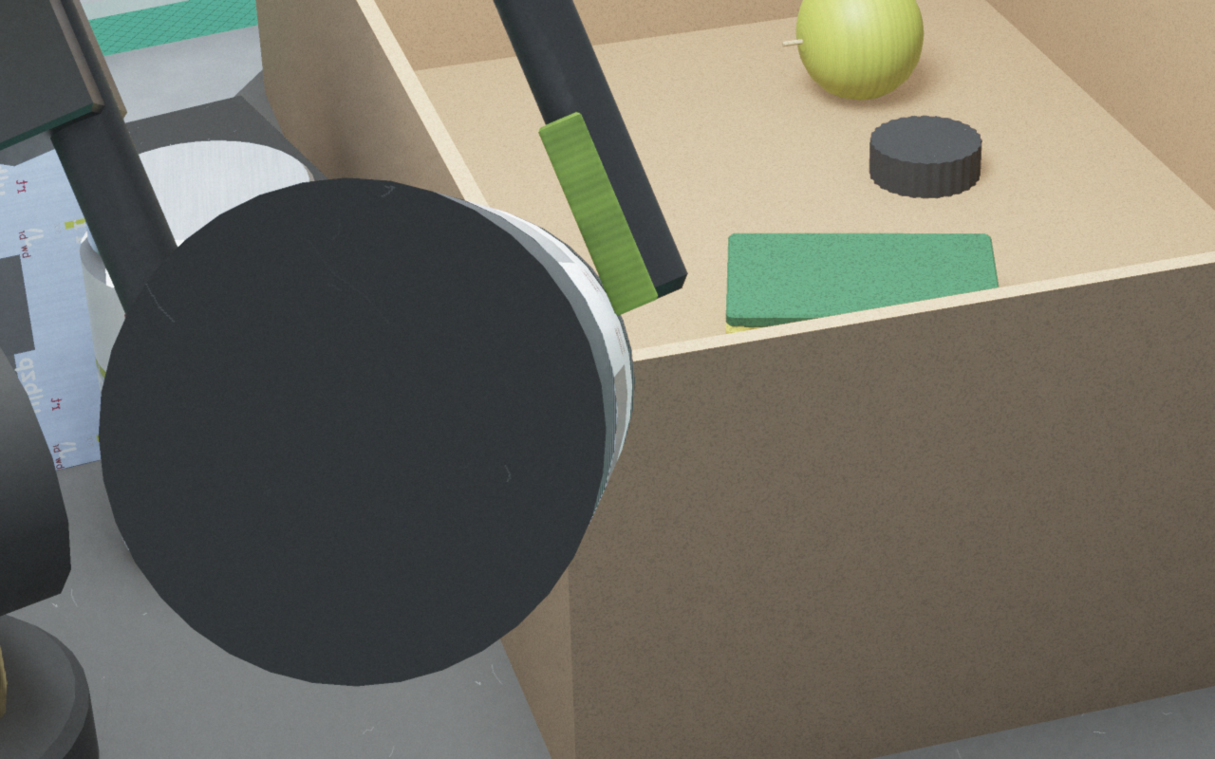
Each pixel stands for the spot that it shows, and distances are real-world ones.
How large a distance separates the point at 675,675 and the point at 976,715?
4.48 inches

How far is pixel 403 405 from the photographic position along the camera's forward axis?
12.02 inches

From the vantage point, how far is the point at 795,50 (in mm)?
1364

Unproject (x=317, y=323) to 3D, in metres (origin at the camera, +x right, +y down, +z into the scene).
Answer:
(-0.034, -0.007, 0.305)

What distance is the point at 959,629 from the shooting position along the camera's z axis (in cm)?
85.4

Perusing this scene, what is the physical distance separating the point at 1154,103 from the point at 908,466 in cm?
48.3

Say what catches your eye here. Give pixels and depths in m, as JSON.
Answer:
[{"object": "bottle", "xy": [363, 427], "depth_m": 0.306}]

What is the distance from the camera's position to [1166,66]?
1.221 meters

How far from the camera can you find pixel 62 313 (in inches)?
39.56

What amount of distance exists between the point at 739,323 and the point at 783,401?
0.276m

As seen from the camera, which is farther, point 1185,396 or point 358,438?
point 1185,396

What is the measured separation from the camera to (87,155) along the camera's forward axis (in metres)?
0.415

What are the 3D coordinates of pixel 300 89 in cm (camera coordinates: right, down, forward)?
(-14.3, -13.5, 120.9)

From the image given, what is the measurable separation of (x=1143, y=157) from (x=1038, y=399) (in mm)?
461

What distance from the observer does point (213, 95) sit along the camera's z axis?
2.593 metres

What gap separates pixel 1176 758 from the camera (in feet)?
2.844

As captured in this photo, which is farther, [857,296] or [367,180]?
[857,296]

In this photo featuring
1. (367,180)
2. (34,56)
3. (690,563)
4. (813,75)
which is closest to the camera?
(367,180)
